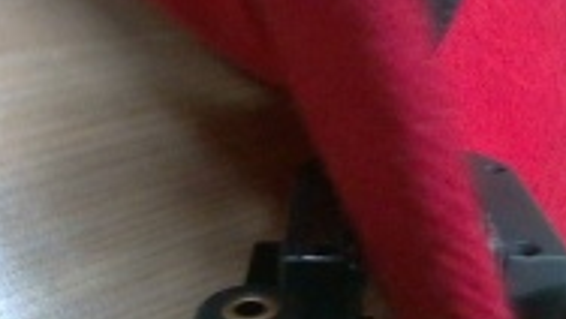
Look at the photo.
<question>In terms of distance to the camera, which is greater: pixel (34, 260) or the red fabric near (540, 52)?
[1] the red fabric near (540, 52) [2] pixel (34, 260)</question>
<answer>1</answer>
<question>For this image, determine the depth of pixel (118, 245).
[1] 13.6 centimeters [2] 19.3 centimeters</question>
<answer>1</answer>
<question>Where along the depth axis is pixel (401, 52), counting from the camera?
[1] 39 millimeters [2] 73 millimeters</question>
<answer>2</answer>
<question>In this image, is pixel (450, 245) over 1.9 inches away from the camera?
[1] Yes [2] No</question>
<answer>1</answer>
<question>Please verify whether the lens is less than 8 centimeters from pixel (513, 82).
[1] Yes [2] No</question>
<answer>2</answer>
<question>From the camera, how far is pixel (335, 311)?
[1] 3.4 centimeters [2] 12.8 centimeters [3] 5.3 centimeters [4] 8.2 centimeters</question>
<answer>4</answer>
